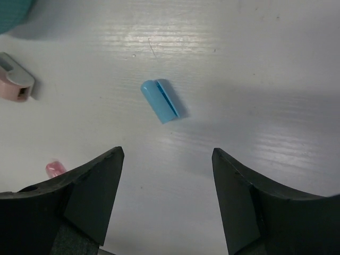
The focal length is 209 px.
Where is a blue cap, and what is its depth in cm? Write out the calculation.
Location: (161, 101)
Endpoints: (147, 80), (171, 120)
Apparent span = sqrt((171 - 147)^2 + (120 - 80)^2) = 47 px
Physical span ≈ 4.0 cm
Depth = focal length * physical span / apparent span = 209 * 4.0 / 47 = 17.8 cm
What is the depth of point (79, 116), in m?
0.237
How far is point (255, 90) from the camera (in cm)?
16.9
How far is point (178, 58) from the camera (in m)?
0.180
